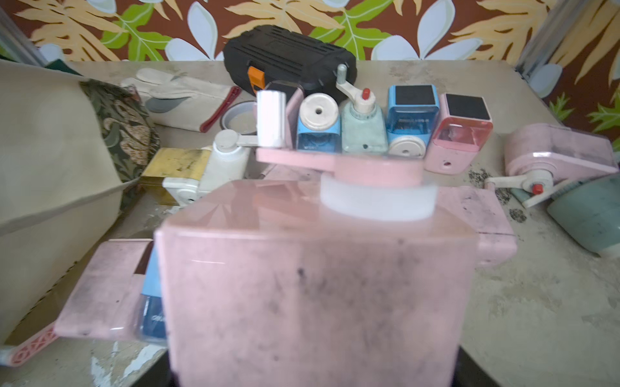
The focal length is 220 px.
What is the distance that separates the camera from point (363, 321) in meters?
0.05

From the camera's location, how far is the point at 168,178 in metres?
0.26

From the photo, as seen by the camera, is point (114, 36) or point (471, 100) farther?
point (114, 36)

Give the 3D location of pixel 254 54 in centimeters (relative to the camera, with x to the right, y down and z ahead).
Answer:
(-9.5, -22.7, 38.3)

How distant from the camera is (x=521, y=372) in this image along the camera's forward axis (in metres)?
0.19

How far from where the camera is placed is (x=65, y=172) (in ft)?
0.65

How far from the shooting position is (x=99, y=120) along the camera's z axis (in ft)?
0.77

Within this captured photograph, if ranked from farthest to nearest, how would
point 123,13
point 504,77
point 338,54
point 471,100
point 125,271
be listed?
1. point 123,13
2. point 504,77
3. point 338,54
4. point 471,100
5. point 125,271

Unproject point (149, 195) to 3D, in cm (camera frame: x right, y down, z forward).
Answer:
(-22.3, 0.4, 30.4)

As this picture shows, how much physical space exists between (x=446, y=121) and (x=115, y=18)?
0.70 m

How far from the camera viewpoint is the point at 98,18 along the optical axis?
19.31 inches

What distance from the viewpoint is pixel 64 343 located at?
0.21 m

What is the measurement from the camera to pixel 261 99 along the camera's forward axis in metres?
0.10

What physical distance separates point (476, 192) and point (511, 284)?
0.10m

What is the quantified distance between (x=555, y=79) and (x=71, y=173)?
2.566ft

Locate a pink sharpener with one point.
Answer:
[312, 285]

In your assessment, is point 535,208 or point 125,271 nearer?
point 125,271

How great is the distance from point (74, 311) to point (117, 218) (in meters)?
0.12
